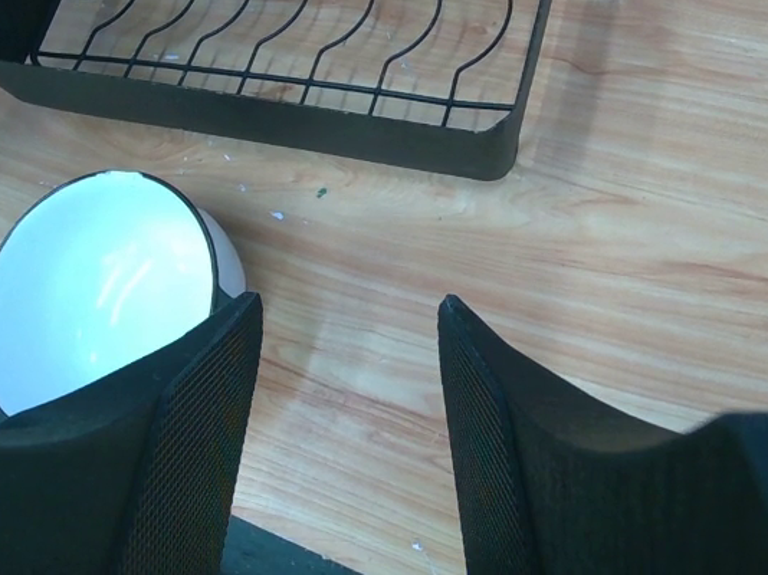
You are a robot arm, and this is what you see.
To get my fingers lined up with the white bowl @ [117, 269], which way and how far do I move sideways?
Answer: left: 11.9 centimetres
By how much should the gripper move forward to bring its tips level with the white bowl @ [117, 269]?
Answer: 9.7 centimetres
